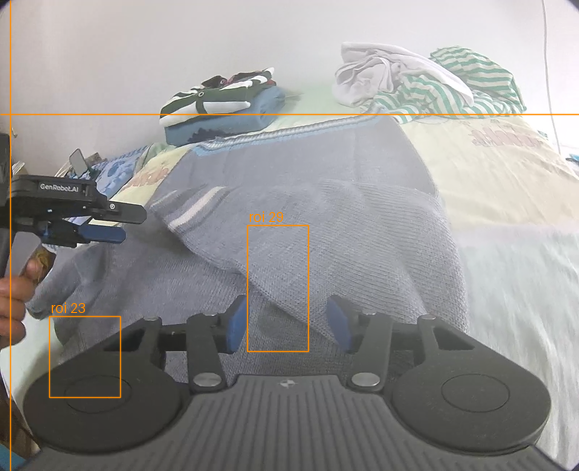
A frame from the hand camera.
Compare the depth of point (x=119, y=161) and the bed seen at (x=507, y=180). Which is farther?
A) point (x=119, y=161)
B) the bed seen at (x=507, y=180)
A)
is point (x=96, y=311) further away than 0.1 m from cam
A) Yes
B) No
A)
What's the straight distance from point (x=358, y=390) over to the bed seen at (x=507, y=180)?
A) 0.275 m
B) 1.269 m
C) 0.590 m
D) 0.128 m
A)
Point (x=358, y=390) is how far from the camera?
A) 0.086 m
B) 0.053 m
B)
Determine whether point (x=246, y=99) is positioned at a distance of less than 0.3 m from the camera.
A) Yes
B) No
B)
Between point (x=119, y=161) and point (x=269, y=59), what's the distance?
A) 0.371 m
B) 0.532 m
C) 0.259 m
B)
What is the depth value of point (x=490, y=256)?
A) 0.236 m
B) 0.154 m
B)
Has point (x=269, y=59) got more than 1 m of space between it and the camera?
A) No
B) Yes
A)
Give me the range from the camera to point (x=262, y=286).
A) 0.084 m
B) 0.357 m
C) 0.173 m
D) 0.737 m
C)
